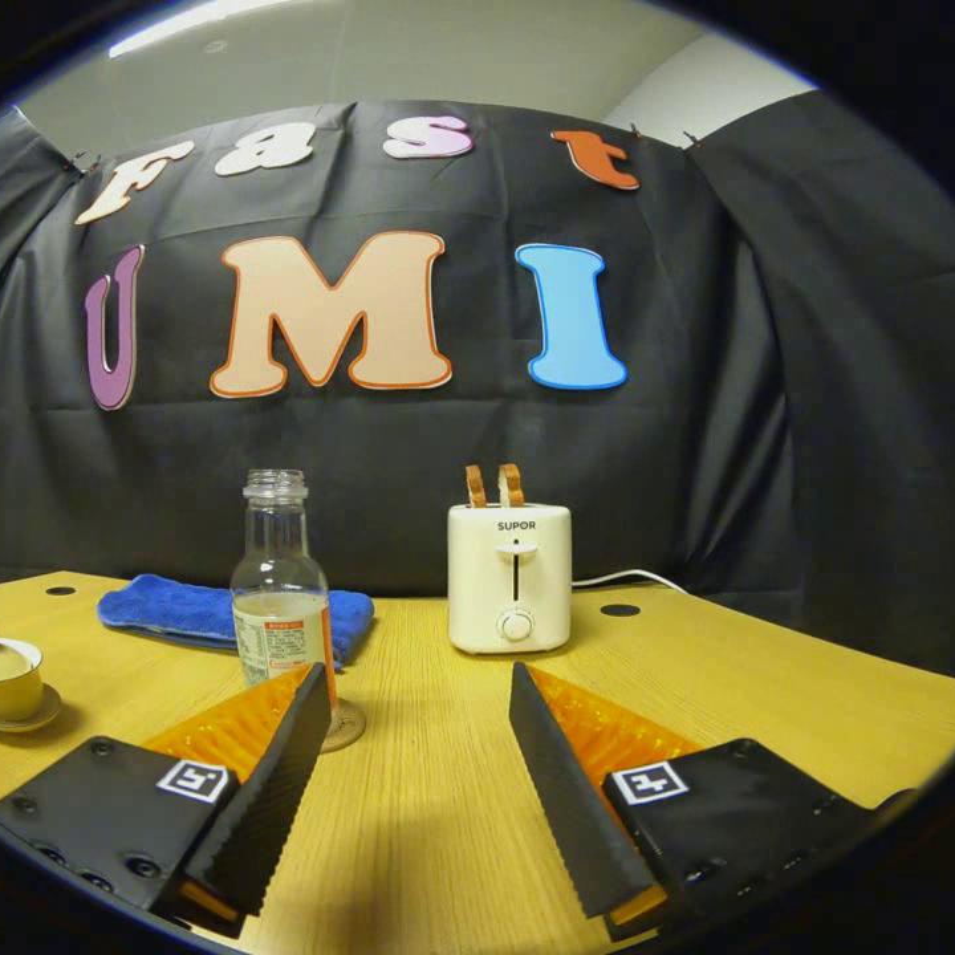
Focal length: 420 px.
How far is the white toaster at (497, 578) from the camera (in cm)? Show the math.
Actual size ≈ 12.0 cm
Opposite edges: (448, 578), (571, 578)
Size in the image = 571 - 448 = 123 px
Depth = focal length × actual size / size in the image = 420 × 12.0 / 123 = 41.0 cm
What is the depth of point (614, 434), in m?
0.611
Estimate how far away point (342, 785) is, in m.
0.185
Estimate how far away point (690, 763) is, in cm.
6.1
